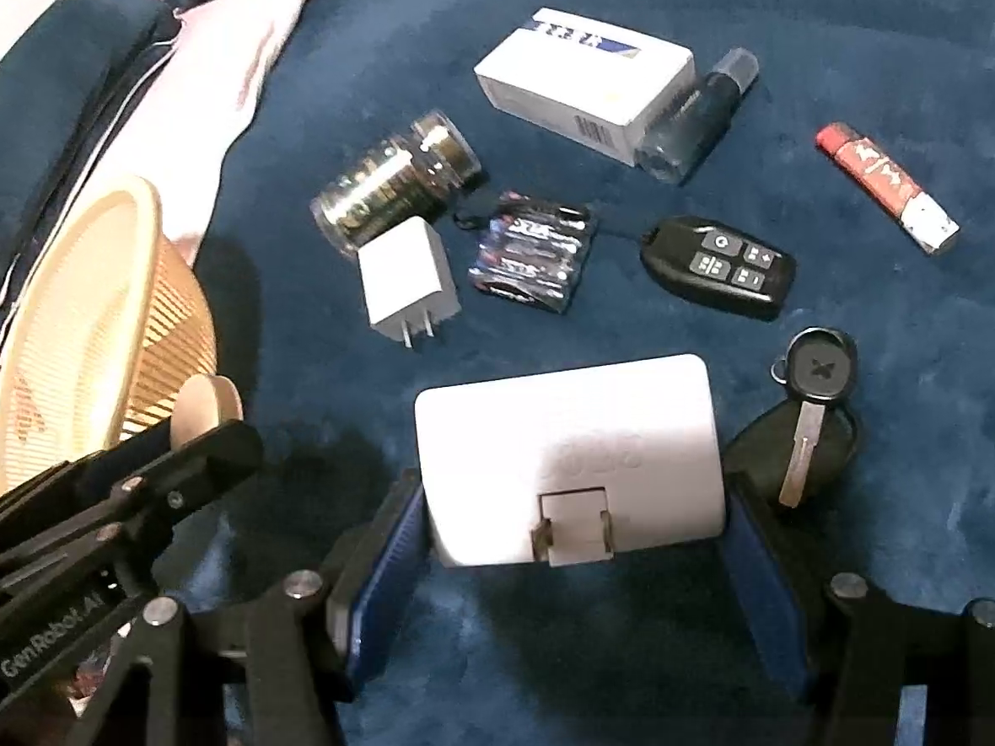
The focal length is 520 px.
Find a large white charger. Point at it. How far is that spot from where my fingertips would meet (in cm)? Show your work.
Where the fingertips would meet: at (573, 501), depth ≈ 12.9 cm
Large white charger: at (571, 456), depth ≈ 10.7 cm
Ahead = object depth − fingertip depth = 10.7 − 12.9 = -2.2 cm
Right of the fingertips ≈ -0.1 cm
Down from the fingertips ≈ -1.6 cm
Distance = √(ahead² + right² + down²) = √((-2.2)² + (-0.1)² + (-1.6)²) = 2.7 cm
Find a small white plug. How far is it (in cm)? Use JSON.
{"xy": [406, 285], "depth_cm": 23.2}
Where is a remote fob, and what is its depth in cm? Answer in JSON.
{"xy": [715, 266], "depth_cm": 20.1}
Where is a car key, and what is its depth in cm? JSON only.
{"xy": [809, 410], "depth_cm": 17.6}
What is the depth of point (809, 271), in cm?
20.3
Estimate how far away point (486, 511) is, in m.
0.106
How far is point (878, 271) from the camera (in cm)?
19.3
